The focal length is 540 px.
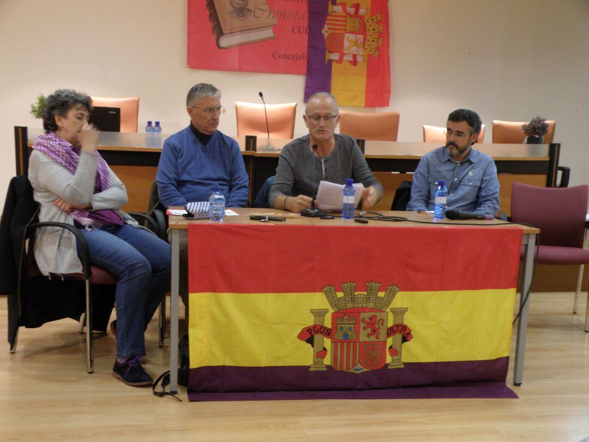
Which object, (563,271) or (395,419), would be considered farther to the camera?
(563,271)

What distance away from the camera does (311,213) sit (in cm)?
228

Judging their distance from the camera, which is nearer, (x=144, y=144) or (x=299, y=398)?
(x=299, y=398)

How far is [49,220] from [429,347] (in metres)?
1.63

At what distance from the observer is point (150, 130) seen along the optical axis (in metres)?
4.45

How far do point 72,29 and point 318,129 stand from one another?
420 centimetres

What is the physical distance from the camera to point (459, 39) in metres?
6.47

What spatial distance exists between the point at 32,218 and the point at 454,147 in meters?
2.13

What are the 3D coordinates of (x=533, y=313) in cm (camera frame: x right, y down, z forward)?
(145, 56, 329)

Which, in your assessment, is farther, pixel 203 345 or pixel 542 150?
pixel 542 150

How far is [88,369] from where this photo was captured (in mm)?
2260

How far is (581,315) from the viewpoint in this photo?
3.32 meters

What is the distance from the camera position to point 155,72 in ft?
19.5

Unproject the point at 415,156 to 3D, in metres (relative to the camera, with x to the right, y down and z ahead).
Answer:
(0.85, -0.45, 3.81)

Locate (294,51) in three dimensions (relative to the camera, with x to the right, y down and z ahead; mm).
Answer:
(3, -1889, 6055)

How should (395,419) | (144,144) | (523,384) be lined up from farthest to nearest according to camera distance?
(144,144), (523,384), (395,419)

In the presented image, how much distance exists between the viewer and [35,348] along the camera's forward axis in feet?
8.18

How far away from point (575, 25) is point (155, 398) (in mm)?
6846

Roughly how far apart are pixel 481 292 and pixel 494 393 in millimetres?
407

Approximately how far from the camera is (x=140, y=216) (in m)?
2.75

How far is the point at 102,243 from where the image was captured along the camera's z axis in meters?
2.21

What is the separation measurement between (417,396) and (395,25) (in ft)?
17.0

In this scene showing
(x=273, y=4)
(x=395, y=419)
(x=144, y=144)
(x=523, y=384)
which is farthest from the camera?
(x=273, y=4)
